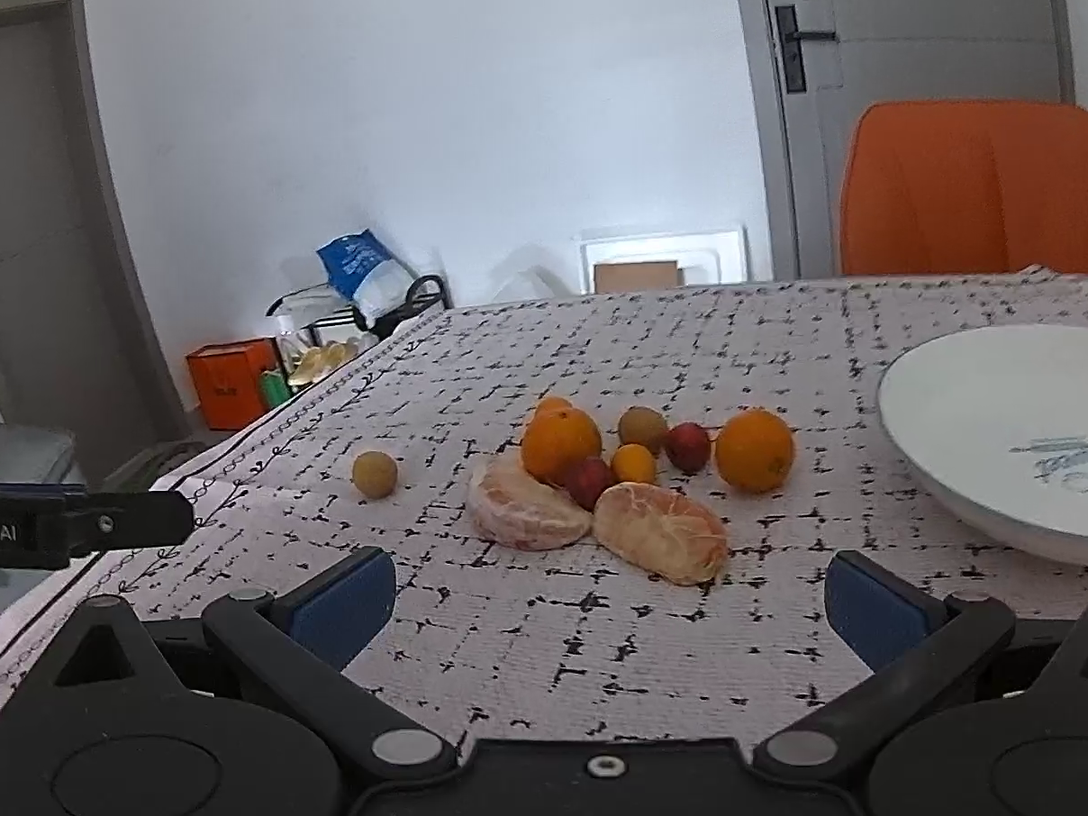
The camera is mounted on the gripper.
what depth is the white bowl at about 27.7 cm
Verify: width of the yellow fruit seen at (x=755, y=446) > 5 cm? Reply YES or NO. NO
distance from camera to the small orange citrus seen at (x=559, y=438)? about 33.9 cm
